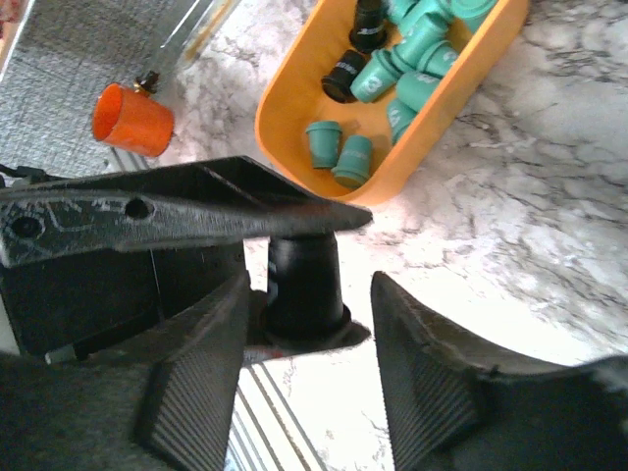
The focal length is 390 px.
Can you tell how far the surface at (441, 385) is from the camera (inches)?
The depth is 2.7 in.
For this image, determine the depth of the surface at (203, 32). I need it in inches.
The camera is 22.7 in from the surface at (203, 32).
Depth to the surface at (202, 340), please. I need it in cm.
The surface at (202, 340) sits about 8.9 cm away.
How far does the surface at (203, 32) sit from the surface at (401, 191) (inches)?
I get 17.0 in.
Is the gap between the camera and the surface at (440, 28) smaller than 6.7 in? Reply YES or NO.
NO
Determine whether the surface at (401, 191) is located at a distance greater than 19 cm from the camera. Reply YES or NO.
YES
